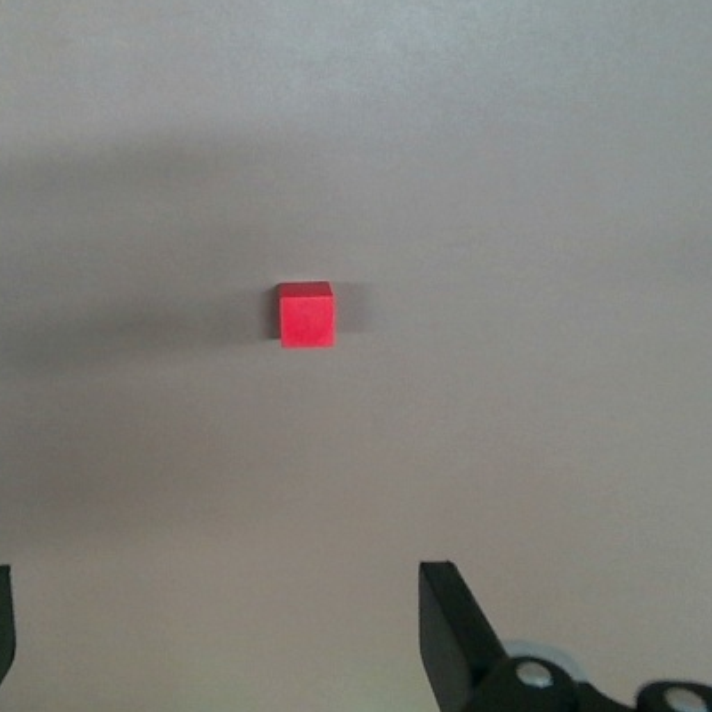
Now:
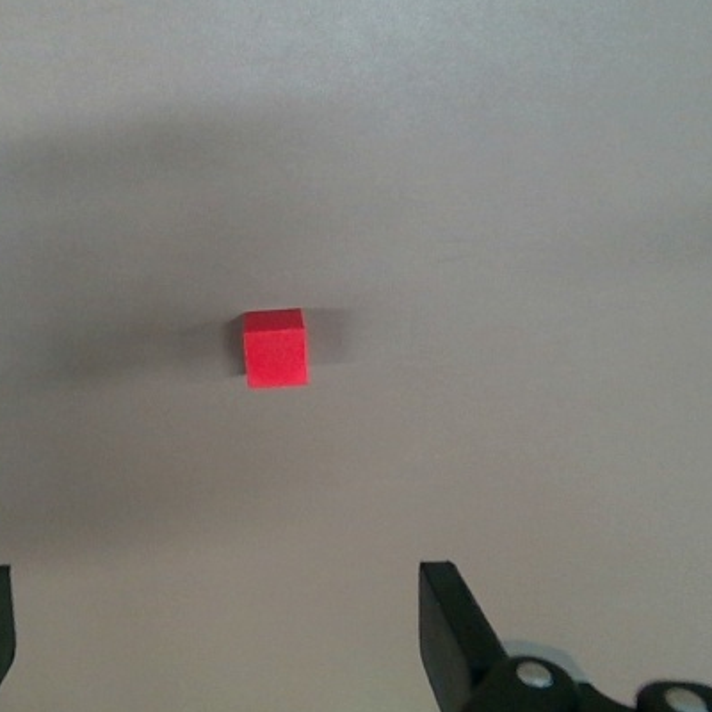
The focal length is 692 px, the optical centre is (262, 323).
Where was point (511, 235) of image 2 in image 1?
[514, 226]
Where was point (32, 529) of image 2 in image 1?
[74, 474]
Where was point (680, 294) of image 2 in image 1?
[659, 284]
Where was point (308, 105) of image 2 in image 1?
[345, 104]
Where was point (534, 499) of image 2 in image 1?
[525, 465]
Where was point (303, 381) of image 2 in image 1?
[330, 344]
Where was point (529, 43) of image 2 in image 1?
[536, 60]
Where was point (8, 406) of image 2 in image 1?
[62, 359]
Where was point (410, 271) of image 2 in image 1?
[425, 253]
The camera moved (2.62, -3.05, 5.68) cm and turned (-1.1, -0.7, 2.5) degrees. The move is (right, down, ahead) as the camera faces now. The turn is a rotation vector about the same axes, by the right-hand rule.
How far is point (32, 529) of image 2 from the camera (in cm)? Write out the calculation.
In image 1: (74, 474)
Lens distortion: small
Corrected for the turn = (74, 474) rotated by (1.1, 0.7, -2.5) degrees = (90, 467)
Parallax in y = 467 − 529 = -62 px
Pixels from centre = 467 − 323 = 144 px
Depth = (focal length × move down − pixels from centre × move ahead) ÷ parallax = (692 × (-3.05) − 144 × 5.68) ÷ (-62) = (-2110.6 − 817.92) ÷ (-62) = -2928.52 ÷ (-62) = 47.2 cm
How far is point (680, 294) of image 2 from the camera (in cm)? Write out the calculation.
In image 1: (659, 284)
Lens distortion: small
Corrected for the turn = (659, 284) rotated by (1.1, 0.7, -2.5) degrees = (669, 253)
Parallax in y = 253 − 294 = -41 px
Pixels from centre = 253 − 323 = -70 px
Depth = (focal length × move down − pixels from centre × move ahead) ÷ parallax = (692 × (-3.05) − (-70) × 5.68) ÷ (-41) = (-2110.6 − (-397.6)) ÷ (-41) = -1713 ÷ (-41) = 41.8 cm
